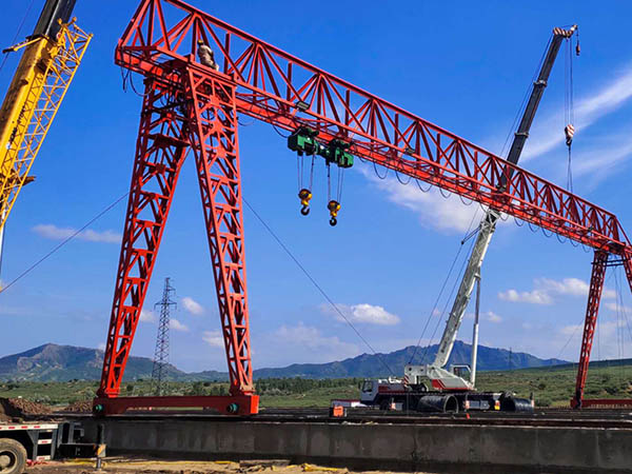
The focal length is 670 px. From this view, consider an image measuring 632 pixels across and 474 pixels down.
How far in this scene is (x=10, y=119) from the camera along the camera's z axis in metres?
35.2

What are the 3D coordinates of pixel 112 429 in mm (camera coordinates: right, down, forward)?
(-6452, 6085, 21062)

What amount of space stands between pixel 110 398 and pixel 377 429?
10.9m

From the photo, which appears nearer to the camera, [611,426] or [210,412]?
[611,426]

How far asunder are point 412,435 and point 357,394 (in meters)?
63.2

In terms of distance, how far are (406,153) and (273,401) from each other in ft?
125

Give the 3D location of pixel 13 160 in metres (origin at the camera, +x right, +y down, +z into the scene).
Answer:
(-16.54, -4.17, 36.34)

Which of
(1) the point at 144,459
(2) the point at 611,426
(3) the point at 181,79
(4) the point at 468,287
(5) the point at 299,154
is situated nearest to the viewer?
(2) the point at 611,426

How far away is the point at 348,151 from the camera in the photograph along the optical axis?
102 ft

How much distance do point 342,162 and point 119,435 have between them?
51.2 feet

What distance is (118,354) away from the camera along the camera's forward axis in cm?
2355

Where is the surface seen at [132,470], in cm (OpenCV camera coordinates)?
(-462, 586, 1672)

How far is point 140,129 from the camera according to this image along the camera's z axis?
80.0ft

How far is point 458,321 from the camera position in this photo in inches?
1572

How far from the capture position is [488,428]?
15227 mm

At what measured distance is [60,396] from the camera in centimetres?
7188

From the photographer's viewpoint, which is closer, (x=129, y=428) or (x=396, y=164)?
(x=129, y=428)

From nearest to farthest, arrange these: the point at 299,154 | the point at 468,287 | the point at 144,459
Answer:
1. the point at 144,459
2. the point at 299,154
3. the point at 468,287

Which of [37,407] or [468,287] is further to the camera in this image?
[468,287]

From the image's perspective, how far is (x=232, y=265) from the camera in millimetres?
21922

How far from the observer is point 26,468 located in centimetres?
1573

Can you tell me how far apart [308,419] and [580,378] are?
3508cm

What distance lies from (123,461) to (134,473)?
9.47 feet
